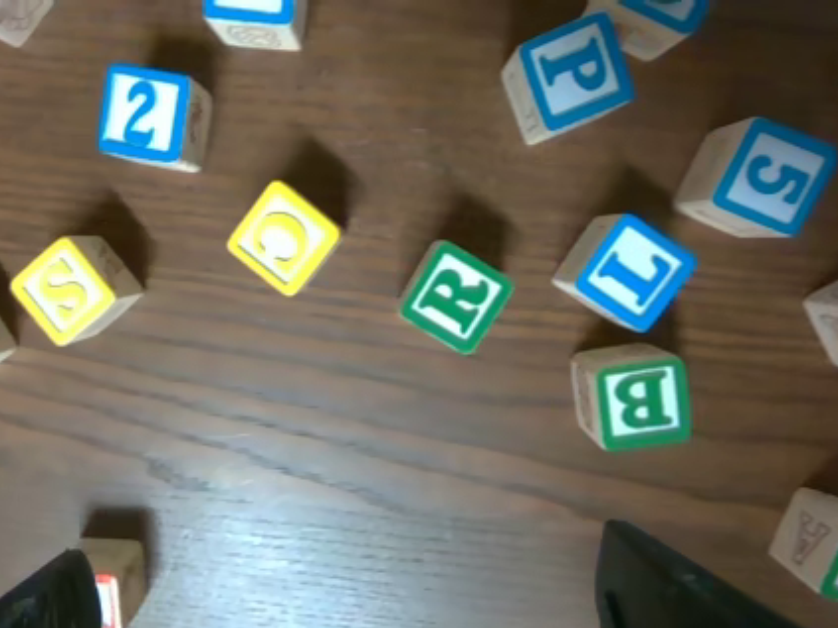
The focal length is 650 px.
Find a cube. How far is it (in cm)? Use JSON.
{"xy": [761, 169], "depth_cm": 20.5}
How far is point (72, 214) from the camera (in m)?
0.258
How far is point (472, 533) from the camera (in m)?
0.267
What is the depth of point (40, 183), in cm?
25.7
